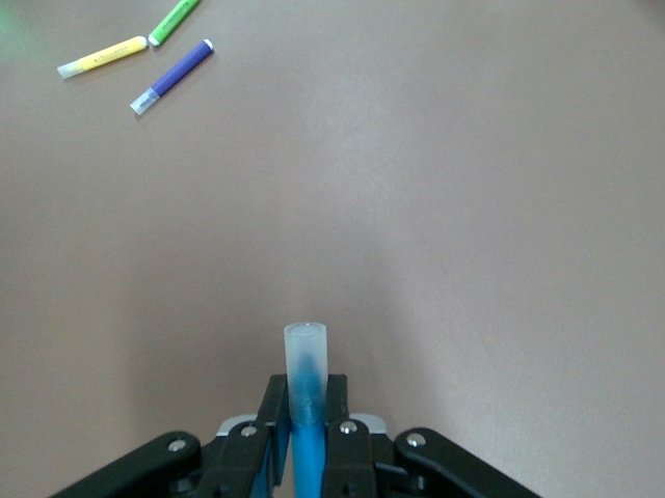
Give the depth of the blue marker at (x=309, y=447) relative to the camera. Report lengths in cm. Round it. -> 15 cm
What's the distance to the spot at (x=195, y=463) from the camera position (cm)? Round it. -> 11 cm
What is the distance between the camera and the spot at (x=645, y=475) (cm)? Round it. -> 27 cm
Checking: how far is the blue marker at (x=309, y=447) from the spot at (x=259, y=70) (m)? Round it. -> 0.46 m
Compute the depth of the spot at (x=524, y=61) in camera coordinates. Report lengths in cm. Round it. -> 42 cm
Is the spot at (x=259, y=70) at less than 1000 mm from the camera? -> Yes
